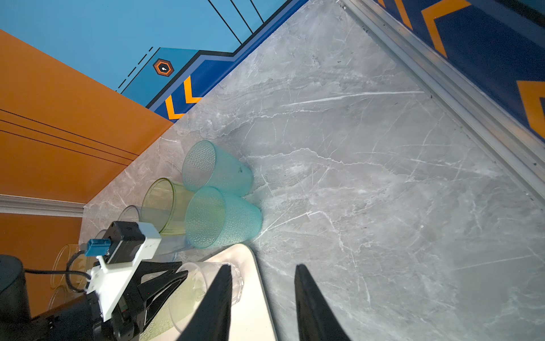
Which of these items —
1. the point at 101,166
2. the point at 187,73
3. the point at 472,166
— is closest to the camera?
the point at 472,166

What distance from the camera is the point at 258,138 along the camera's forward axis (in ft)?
1.336

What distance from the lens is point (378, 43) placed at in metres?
0.326

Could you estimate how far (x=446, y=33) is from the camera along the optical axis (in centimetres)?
28.4

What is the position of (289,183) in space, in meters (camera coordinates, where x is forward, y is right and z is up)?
(0.342, 0.041, -0.030)

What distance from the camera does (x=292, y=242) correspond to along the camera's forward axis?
31.0 cm

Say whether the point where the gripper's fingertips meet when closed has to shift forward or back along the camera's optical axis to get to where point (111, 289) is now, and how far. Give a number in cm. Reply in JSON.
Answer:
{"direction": "forward", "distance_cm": 11.3}

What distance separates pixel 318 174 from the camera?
319mm

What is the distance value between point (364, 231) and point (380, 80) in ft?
0.729

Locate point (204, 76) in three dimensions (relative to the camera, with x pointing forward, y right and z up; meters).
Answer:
(0.544, -0.174, 0.234)

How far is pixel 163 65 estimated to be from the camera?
1.602 ft

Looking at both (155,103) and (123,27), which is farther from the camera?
(155,103)

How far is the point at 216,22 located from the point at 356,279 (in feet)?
1.802

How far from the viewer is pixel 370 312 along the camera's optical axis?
0.237 metres

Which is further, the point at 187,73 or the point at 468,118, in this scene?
the point at 187,73

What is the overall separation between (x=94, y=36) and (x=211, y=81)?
0.850ft

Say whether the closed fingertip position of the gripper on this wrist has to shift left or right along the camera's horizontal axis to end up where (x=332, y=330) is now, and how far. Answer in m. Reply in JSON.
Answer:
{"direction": "right", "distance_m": 0.022}

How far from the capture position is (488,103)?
0.268 metres

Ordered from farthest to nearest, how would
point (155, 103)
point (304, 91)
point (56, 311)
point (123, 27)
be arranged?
point (155, 103)
point (123, 27)
point (304, 91)
point (56, 311)

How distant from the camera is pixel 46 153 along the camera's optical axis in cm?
58.6

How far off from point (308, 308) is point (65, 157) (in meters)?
0.868

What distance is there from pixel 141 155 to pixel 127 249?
1.821ft

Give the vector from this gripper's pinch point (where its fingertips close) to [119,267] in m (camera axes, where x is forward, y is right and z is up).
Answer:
(0.103, -0.150, -0.049)

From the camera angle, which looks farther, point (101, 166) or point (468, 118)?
point (101, 166)

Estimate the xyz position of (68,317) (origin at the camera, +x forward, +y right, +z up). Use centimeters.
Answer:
(19.6, -20.2, -14.7)

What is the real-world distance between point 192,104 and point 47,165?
1.669ft

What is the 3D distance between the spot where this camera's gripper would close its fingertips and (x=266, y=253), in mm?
251
